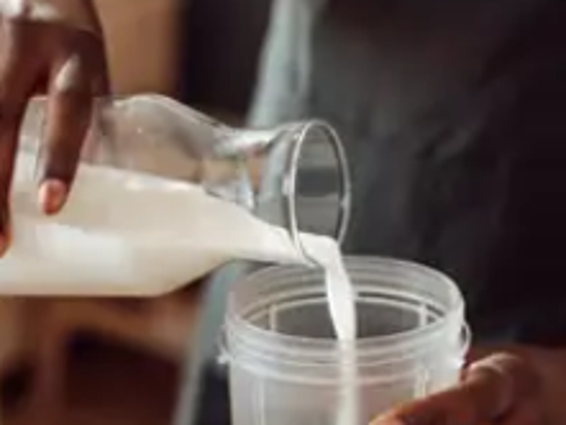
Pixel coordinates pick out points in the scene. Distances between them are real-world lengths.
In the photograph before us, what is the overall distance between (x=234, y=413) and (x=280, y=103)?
493mm

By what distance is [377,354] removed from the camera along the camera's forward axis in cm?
92

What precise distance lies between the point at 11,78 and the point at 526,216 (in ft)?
1.68

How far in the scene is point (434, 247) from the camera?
1.36m

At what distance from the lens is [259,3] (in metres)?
3.15

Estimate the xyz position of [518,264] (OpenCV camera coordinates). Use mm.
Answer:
(175, 40, 1364)

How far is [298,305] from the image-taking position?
97 cm

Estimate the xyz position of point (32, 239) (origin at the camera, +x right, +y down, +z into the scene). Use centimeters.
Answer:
(-13, 1, 93)

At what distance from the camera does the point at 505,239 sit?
1.36 metres

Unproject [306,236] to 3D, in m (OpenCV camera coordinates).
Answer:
(0.01, 0.01, 0.94)

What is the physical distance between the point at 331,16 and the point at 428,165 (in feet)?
0.44

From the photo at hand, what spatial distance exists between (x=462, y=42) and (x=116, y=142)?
45 cm

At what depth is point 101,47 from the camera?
103 centimetres

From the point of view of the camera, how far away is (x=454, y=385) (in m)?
0.90

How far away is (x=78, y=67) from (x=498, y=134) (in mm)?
449

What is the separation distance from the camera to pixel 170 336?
314 centimetres

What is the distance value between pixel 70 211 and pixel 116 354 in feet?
8.20

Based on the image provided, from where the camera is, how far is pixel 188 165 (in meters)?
0.93
